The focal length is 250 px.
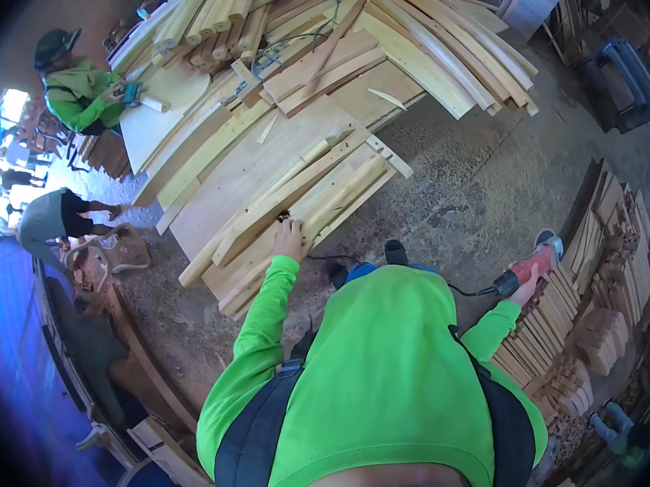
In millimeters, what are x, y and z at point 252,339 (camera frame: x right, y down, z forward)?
(-133, 176, 423)

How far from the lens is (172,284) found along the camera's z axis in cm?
170.4

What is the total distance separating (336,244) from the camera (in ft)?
5.022

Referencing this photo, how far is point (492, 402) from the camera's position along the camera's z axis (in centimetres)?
17.8

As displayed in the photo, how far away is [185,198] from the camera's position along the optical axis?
789 millimetres

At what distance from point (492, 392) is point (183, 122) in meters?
1.156

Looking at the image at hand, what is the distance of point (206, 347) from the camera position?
1.674 metres

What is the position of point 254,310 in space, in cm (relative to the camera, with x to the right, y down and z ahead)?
(-14.9, 14.1, 50.3)

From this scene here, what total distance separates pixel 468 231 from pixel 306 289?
1.061 meters

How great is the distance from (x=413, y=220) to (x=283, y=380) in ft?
4.264

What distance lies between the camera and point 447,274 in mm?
1388

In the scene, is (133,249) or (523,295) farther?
(133,249)

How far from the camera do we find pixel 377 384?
22.9 cm

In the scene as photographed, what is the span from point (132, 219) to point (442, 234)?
8.183 feet

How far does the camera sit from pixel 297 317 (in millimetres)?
1536

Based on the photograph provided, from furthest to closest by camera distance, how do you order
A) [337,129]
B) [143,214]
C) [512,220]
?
1. [143,214]
2. [512,220]
3. [337,129]

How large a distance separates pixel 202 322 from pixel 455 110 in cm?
198.5

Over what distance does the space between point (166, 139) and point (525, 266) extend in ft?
4.147

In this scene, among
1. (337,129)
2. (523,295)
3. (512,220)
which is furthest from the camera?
(512,220)

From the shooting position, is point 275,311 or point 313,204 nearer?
point 275,311

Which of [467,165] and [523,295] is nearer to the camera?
[523,295]

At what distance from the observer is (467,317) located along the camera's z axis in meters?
1.424

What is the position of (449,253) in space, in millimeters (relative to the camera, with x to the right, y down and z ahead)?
(734, 65, 1352)
